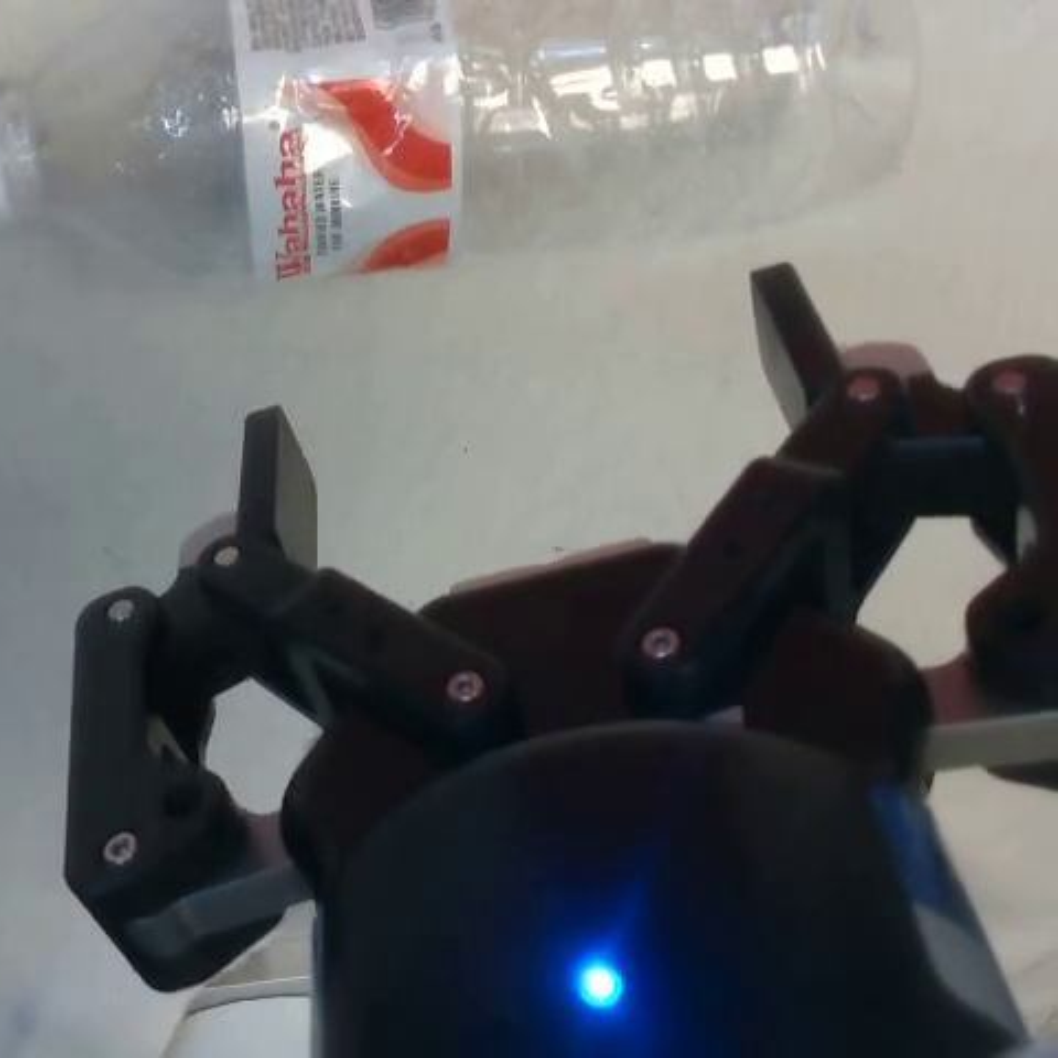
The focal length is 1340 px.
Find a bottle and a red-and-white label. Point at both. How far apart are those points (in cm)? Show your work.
Bottle: pixel (276, 142), depth ≈ 28.8 cm
Red-and-white label: pixel (349, 82), depth ≈ 28.6 cm
Gap across the image ≈ 2.0 cm
Depth gap = 28.8 - 28.6 = 0.2 cm
Straight-line distance = sqrt(gap across the image^2 + depth gap^2) = sqrt(2.0^2 + 0.2^2) = 2.0 cm
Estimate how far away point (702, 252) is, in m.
0.391
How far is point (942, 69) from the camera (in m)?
0.363
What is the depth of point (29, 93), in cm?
31.9
